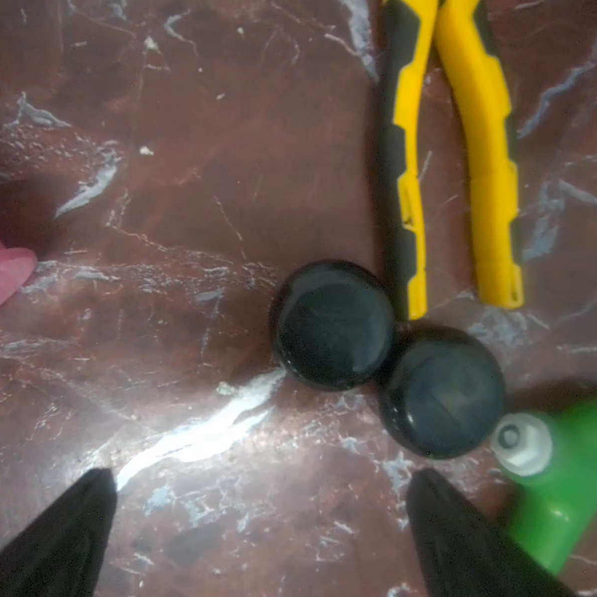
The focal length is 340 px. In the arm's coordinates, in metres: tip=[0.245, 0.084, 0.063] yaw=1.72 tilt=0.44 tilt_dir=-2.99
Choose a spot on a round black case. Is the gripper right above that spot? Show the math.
Round black case: at (335, 322)
Spot straight below the gripper: (260, 412)
Error right in the picture ≈ 0.027 m
Error up in the picture ≈ 0.040 m
Picture right, in the arm's axes = (cos(yaw), sin(yaw)) = (cos(1.72), sin(1.72)) = (-0.149, 0.989)
Picture up, in the arm's axes = (-sin(yaw), cos(yaw)) = (-0.989, -0.149)
Move = error right × picture right + error up × picture up = 0.027 × (-0.149, 0.989) + 0.040 × (-0.989, -0.149) = (-0.044, 0.021) m
New position = tip + move = (0.245, 0.084) + (-0.044, 0.021) = (0.201, 0.105) m
Length of the move = √((-0.044)² + 0.021²) = 0.049 m
Lined up (within 0.02 m)? 0.049 ≥ 0.02, so no
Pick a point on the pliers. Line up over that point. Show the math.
Pliers: at (482, 155)
Spot straight below the gripper: (260, 412)
Error right in the picture ≈ 0.084 m
Error up in the picture ≈ 0.101 m
Picture right, in the arm's axes = (cos(yaw), sin(yaw)) = (cos(1.72), sin(1.72)) = (-0.149, 0.989)
Picture up, in the arm's axes = (-sin(yaw), cos(yaw)) = (-0.989, -0.149)
Move = error right × picture right + error up × picture up = 0.084 × (-0.149, 0.989) + 0.101 × (-0.989, -0.149) = (-0.112, 0.068) m
New position = tip + move = (0.245, 0.084) + (-0.112, 0.068) = (0.133, 0.152) m
Length of the move = √((-0.112)² + 0.068²) = 0.131 m
Already lined up (within 0.02 m)? 0.131 ≥ 0.02, so no
